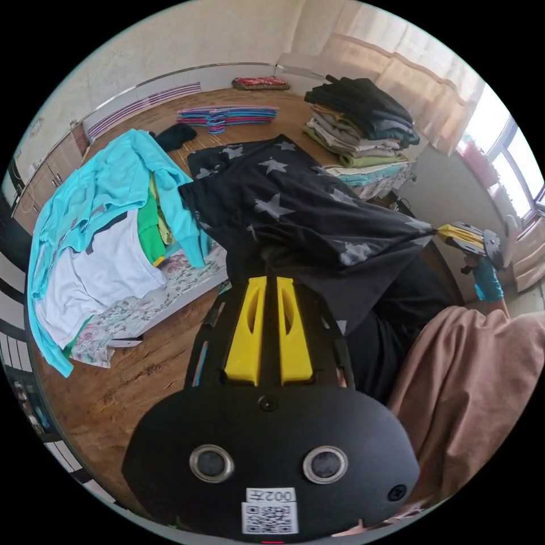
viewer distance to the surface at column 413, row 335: 166 millimeters.
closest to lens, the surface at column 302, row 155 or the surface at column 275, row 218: The surface at column 275, row 218.
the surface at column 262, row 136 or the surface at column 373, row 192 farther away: The surface at column 373, row 192.
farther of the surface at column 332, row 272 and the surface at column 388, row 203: The surface at column 388, row 203.
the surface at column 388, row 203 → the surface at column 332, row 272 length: 1695 millimeters.
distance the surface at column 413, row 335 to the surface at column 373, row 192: 939 millimeters.
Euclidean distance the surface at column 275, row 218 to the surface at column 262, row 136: 486 millimeters.
